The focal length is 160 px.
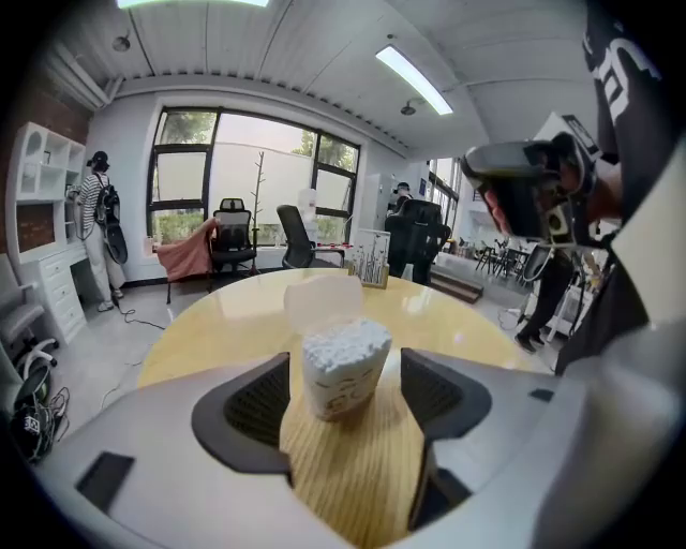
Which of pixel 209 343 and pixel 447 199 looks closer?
pixel 209 343

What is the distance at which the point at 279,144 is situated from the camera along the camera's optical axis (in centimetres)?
216.2

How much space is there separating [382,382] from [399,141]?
4301mm

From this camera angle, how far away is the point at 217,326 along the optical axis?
0.201 m

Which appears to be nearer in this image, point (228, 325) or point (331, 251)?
point (228, 325)

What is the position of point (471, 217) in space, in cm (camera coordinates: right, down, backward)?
(507.7, -229.0, -539.5)

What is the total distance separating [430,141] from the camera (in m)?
2.583

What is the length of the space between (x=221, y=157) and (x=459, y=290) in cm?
419.0

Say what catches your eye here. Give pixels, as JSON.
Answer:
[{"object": "cotton swab container", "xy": [343, 370]}]

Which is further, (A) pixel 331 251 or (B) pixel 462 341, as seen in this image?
(A) pixel 331 251

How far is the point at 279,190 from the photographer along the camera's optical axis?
2444 mm

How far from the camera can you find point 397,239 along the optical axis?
4.197 feet

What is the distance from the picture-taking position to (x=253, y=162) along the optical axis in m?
2.063

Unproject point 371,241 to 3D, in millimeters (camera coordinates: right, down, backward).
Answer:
(66, -81, -405)

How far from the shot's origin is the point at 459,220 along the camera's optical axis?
219.77 inches

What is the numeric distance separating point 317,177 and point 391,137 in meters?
1.922

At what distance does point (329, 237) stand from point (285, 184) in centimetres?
134.0

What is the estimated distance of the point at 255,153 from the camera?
2.030m
